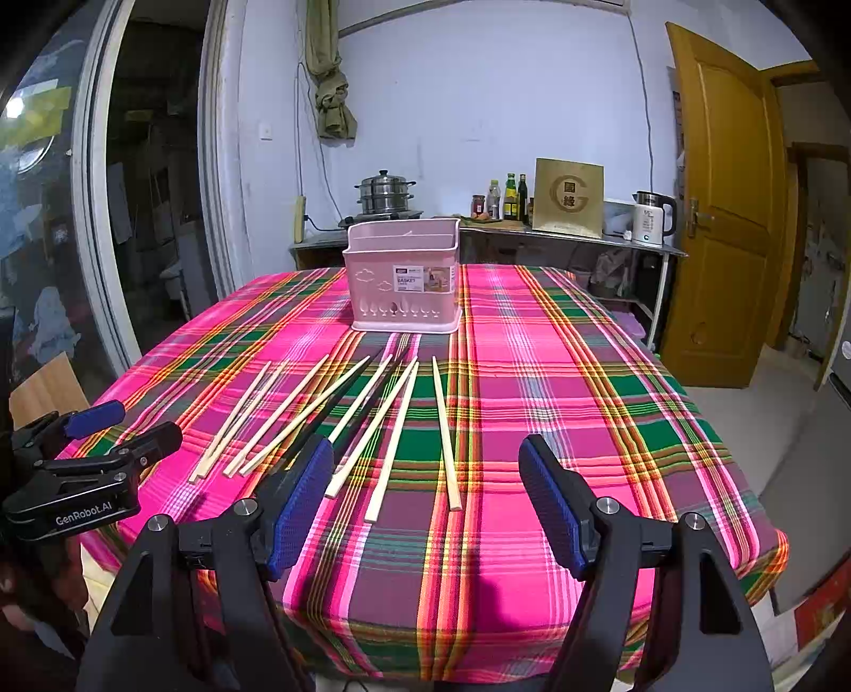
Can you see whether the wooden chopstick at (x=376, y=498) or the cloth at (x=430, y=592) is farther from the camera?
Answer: the wooden chopstick
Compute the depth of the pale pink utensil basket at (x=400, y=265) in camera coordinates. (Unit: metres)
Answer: ~0.39 m
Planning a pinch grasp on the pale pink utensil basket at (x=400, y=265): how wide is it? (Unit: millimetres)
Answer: ~143 mm
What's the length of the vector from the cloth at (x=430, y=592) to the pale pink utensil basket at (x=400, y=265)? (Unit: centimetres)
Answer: ~35 cm
